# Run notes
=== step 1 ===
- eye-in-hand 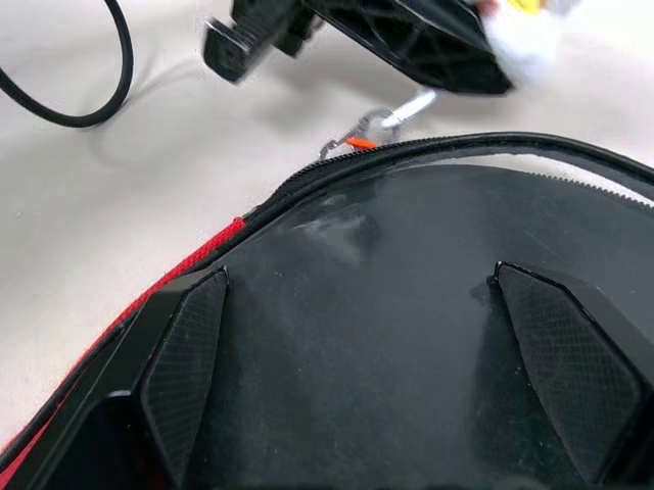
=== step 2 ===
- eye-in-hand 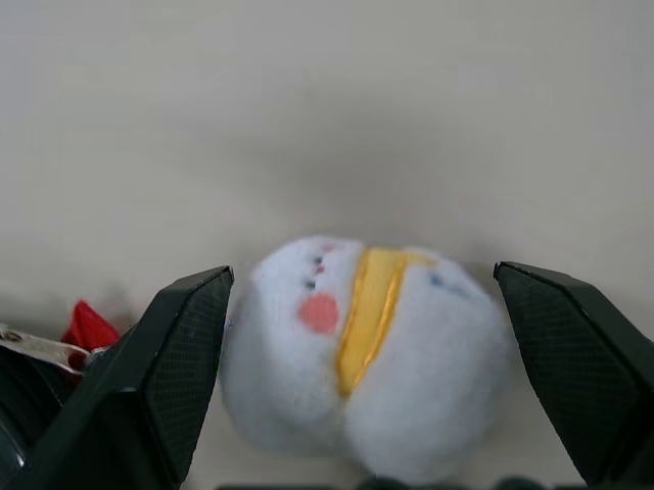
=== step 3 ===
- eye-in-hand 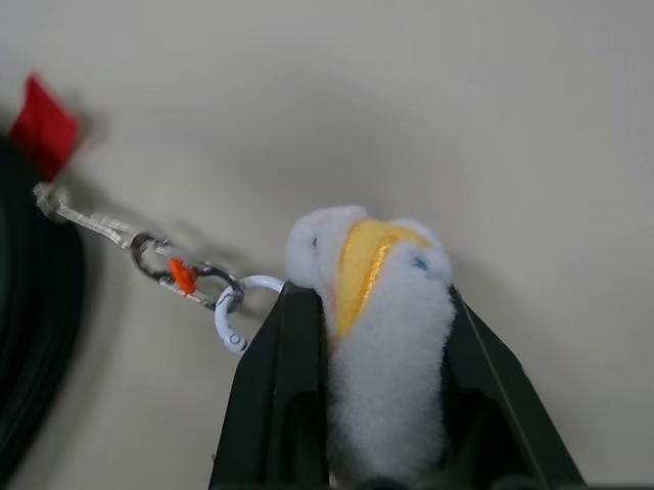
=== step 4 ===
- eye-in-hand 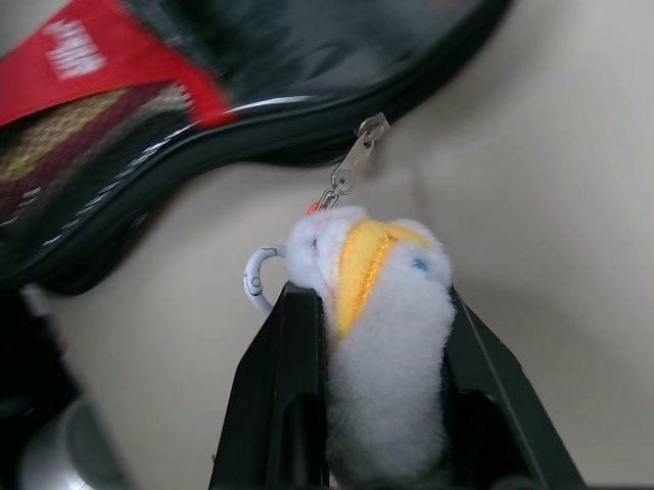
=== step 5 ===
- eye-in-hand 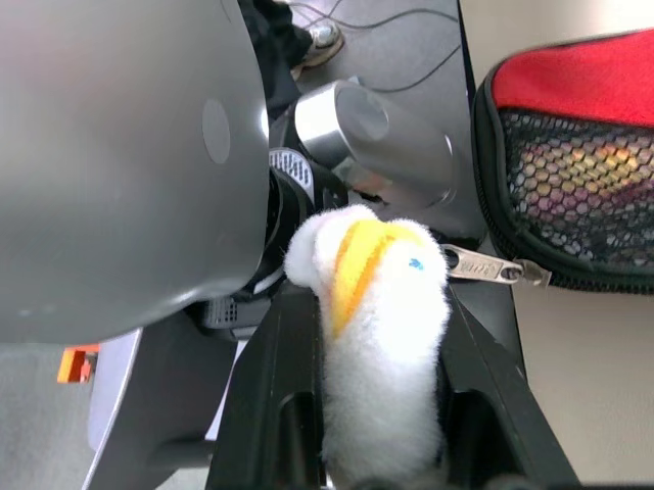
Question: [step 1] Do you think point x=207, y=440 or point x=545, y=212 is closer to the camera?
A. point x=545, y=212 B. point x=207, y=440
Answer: B.

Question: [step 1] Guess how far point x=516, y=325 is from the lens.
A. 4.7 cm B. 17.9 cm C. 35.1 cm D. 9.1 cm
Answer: D.

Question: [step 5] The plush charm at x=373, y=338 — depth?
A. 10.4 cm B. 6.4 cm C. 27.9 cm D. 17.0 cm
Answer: B.

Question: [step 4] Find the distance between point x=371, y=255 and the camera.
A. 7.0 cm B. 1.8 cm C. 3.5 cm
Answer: A.

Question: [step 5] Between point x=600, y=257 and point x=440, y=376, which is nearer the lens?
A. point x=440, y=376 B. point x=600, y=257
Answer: A.

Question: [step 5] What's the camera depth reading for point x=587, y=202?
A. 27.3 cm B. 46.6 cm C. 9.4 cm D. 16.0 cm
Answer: D.

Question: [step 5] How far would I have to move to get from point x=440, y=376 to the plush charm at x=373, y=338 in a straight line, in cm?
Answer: 1.2 cm

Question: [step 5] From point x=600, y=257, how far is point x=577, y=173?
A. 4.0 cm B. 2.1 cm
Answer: A.

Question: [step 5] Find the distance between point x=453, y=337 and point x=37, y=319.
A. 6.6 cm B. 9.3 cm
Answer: B.

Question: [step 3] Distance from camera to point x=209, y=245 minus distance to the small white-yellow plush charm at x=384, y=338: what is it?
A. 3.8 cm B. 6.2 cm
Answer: B.

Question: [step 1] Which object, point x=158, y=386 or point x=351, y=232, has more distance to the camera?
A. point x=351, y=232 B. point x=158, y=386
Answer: A.

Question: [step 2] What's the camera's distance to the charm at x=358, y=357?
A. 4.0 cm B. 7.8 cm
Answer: B.

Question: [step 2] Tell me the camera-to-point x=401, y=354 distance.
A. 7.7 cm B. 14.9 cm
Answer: A.

